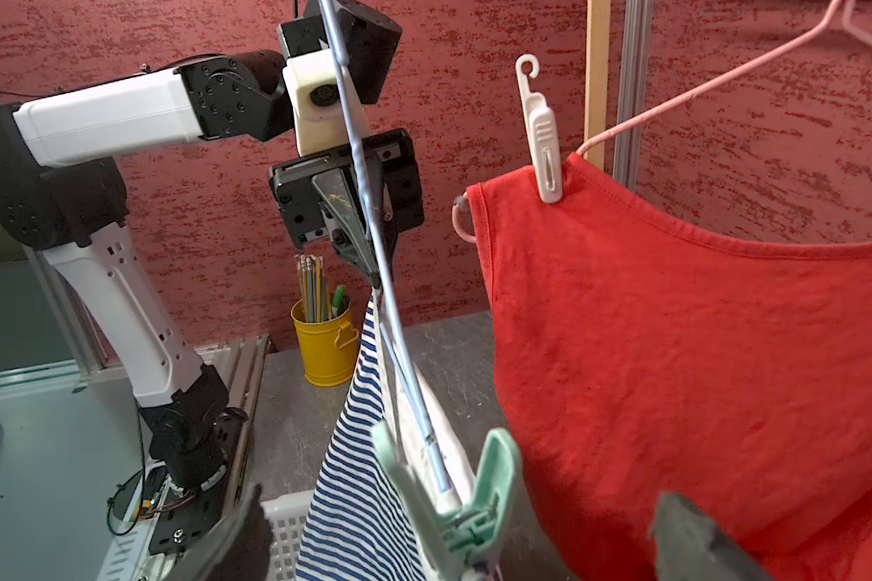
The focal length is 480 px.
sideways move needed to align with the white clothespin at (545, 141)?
0.047 m right
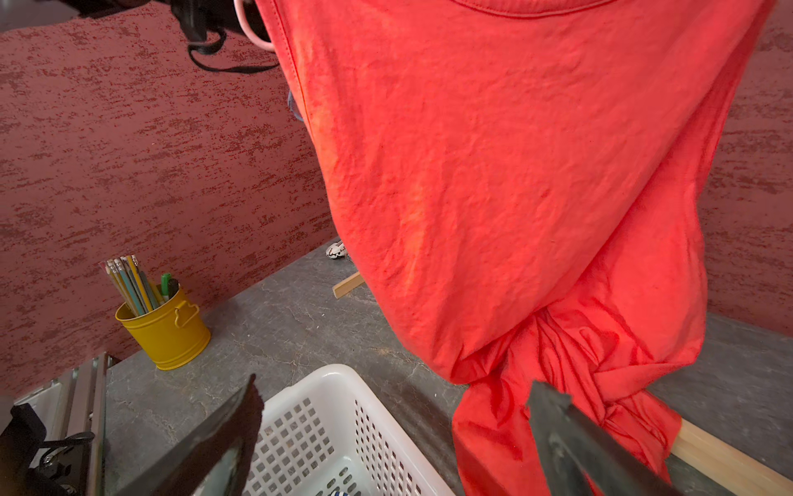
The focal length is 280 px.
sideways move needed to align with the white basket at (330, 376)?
0.069 m left
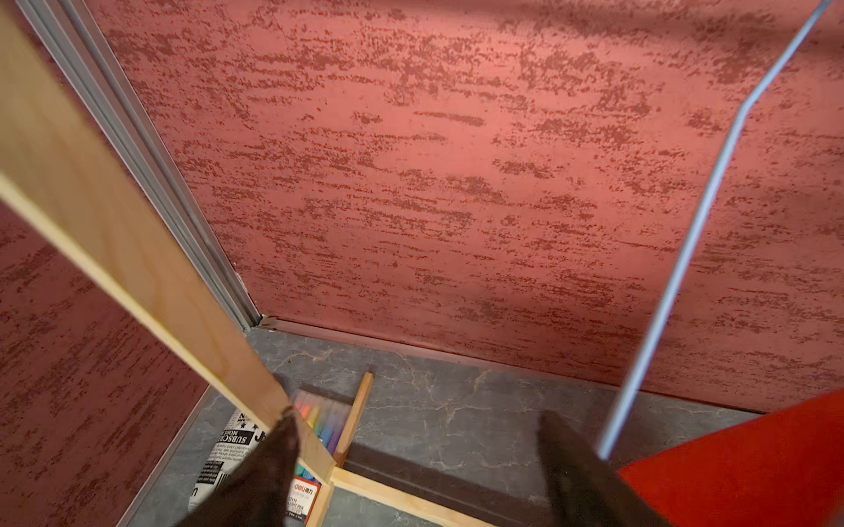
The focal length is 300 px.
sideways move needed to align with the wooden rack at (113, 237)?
0.101 m left
